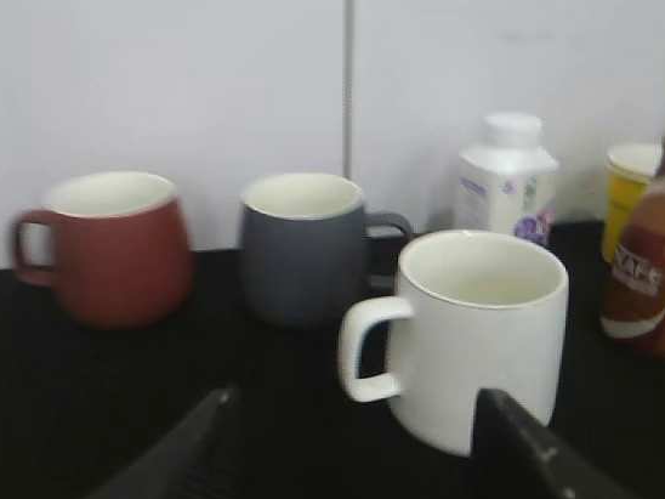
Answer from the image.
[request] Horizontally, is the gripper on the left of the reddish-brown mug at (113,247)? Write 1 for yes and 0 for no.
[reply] 0
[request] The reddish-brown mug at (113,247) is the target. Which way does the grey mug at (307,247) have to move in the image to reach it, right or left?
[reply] Left.
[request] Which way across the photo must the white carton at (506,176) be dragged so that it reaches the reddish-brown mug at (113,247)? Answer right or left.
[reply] Left.
